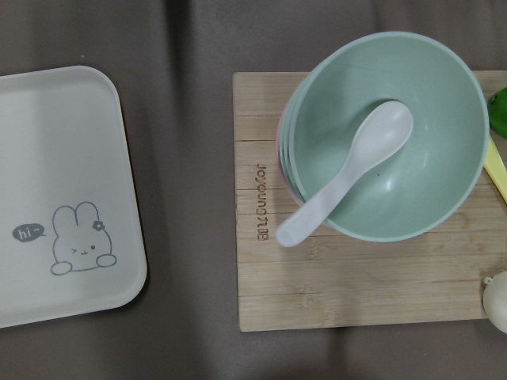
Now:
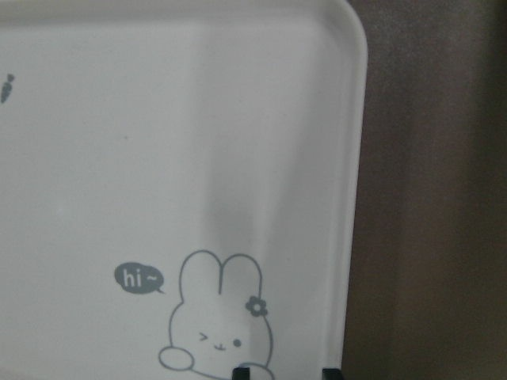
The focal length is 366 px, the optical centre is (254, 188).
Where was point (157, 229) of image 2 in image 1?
[33, 203]
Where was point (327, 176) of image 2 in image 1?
[117, 153]
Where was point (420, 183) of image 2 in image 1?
[158, 146]
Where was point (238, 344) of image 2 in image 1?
[94, 248]
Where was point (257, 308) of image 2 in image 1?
[99, 226]
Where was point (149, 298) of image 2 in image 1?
[37, 240]
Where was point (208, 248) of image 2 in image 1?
[65, 204]
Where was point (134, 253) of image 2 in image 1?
[22, 219]
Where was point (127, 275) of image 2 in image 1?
[21, 233]
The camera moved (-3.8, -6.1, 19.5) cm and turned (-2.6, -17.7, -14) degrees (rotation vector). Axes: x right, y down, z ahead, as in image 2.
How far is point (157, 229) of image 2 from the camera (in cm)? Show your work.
In image 1: (33, 203)
Lens distortion: small
Without the rotation = (33, 203) rotated by (2.6, 17.7, 14) degrees = (170, 151)
Disparity in y = 151 − 229 = -78 px
Pixels from centre = 151 − 188 = -37 px
Depth = (focal length × move down − pixels from centre × move ahead) ÷ disparity = (366 × (-6.1) − (-37) × 19.5) ÷ (-78) = (-2232.6 − (-721.5)) ÷ (-78) = -1511.1 ÷ (-78) = 19.4 cm
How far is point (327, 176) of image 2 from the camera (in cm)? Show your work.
In image 1: (117, 153)
Lens distortion: small
Without the rotation = (117, 153) rotated by (2.6, 17.7, 14) degrees = (248, 122)
Disparity in x = 248 − 327 = -79 px
Pixels from centre = 248 − 254 = -6 px
Depth = (focal length × move right − pixels from centre × move ahead) ÷ disparity = (366 × (-3.8) − (-6) × 19.5) ÷ (-79) = (-1390.8 − (-117)) ÷ (-79) = -1273.8 ÷ (-79) = 16.1 cm
